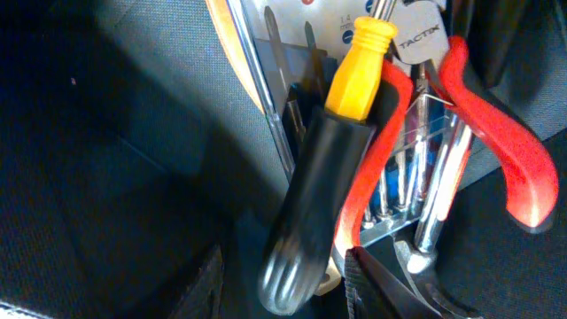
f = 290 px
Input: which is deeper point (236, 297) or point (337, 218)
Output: point (236, 297)
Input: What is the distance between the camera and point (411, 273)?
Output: around 137 millimetres
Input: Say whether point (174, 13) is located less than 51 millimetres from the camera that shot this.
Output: no
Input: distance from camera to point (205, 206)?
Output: around 147 millimetres
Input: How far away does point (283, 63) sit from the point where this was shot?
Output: around 86 millimetres
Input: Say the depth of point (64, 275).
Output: around 76 millimetres
